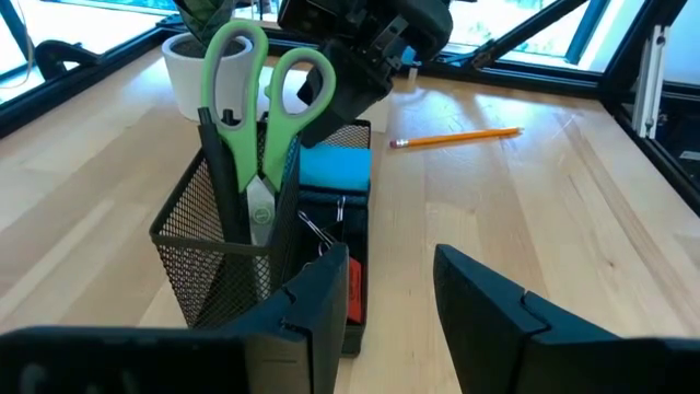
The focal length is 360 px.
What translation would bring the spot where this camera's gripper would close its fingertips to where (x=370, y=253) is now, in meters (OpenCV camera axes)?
(0.004, 0.025, 0.184)

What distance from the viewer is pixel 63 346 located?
35 millimetres

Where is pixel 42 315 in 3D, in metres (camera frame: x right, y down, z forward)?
(-0.198, 0.074, 0.224)

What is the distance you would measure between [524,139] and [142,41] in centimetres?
58.7

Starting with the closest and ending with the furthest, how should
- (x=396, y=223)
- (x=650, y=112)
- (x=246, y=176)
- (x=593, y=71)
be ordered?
(x=246, y=176), (x=396, y=223), (x=650, y=112), (x=593, y=71)

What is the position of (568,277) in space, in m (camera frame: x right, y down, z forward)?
(0.180, 0.065, 0.295)

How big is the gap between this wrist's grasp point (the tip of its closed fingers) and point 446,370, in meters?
0.155

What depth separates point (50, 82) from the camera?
421 mm

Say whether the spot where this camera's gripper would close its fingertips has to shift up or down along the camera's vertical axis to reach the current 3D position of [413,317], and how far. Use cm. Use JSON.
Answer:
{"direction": "down", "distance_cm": 6.5}

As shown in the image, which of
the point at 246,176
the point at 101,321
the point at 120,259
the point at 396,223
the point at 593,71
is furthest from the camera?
the point at 593,71

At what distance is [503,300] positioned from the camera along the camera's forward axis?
0.068 meters

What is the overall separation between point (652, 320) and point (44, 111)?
624 millimetres

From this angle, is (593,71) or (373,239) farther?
(593,71)

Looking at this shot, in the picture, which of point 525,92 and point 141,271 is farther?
point 525,92

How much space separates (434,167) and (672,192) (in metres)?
0.271

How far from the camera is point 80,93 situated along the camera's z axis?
0.439m

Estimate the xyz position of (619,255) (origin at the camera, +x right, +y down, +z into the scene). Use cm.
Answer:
(24.1, 5.0, 31.7)

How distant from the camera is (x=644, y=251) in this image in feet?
1.051

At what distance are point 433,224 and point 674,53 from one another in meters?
0.462

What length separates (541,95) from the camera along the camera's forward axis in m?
0.555

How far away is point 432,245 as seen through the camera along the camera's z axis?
30.7 centimetres

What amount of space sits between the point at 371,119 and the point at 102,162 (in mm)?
301

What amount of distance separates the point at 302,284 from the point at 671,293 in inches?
13.72

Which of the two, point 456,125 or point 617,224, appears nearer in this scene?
point 617,224

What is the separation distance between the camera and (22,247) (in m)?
0.260

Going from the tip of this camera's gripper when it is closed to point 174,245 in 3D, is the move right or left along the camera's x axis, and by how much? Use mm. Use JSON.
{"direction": "left", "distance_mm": 90}

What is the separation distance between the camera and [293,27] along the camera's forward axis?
286mm
